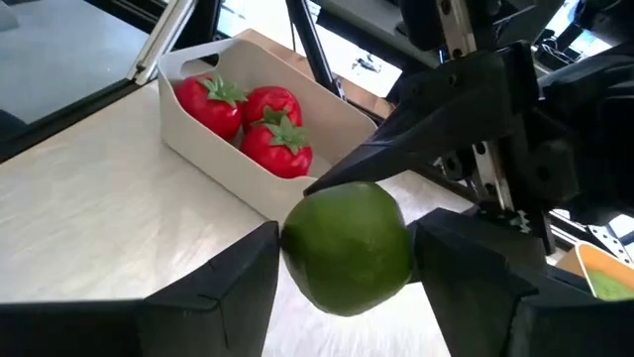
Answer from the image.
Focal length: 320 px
1. how far till the fingertips are even with the red tomato located at (x=208, y=95)
(in cm) Roughly is fine.
21 cm.
2. Right or left: which way to slide the gripper toward the red tomato located at (x=208, y=95)?
Left.
3. Report fingertip-to-green lime located at (x=347, y=237) range. (in cm) Roughly is fine.
2 cm.
4. Give the up/down error between the gripper's forward axis and the red tomato located at (x=208, y=95), measured in the wrist camera view. (in cm) Roughly is fine.
Up: 2 cm.
